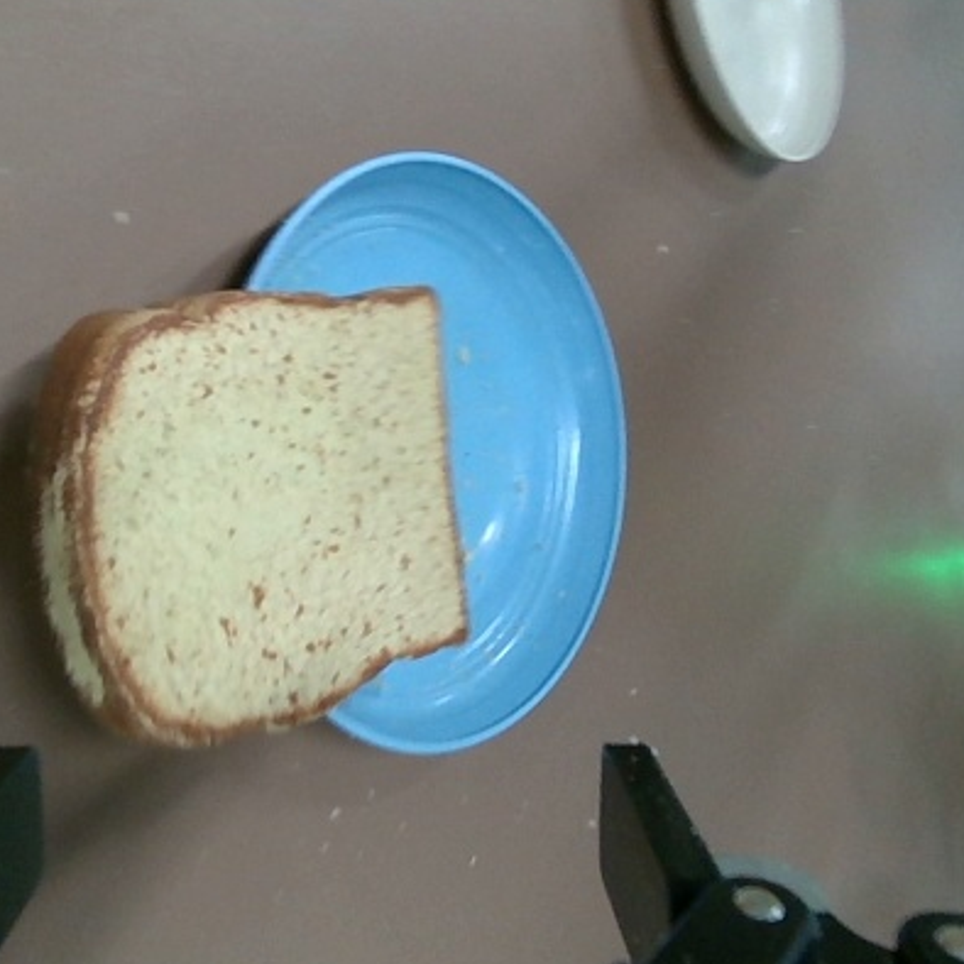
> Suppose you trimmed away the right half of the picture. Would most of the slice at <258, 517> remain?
Yes.
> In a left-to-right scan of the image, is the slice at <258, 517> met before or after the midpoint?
Before.
